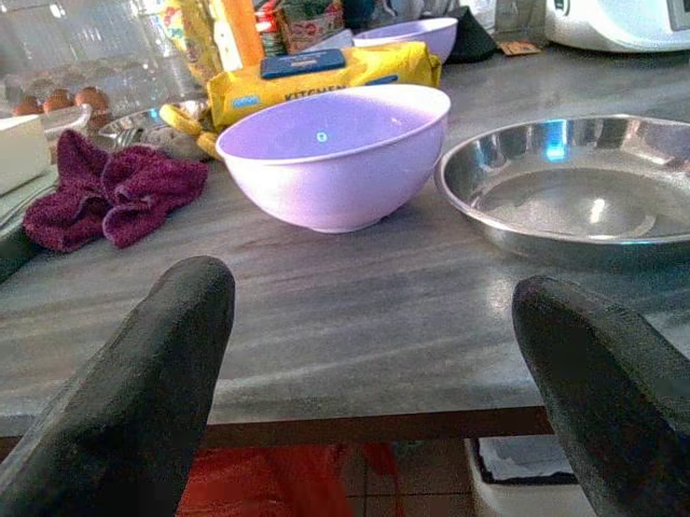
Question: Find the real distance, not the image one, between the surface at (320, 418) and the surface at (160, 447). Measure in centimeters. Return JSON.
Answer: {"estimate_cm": 10.7}

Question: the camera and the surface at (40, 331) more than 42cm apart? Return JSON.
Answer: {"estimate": false}

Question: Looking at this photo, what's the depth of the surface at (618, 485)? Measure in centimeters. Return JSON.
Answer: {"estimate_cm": 6.6}

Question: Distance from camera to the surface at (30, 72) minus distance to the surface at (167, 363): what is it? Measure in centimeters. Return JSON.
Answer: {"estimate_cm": 59.3}

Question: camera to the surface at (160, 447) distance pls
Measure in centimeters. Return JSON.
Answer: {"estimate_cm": 6.4}

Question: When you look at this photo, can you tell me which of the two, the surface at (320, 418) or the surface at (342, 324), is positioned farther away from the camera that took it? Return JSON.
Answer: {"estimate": "surface at (342, 324)"}

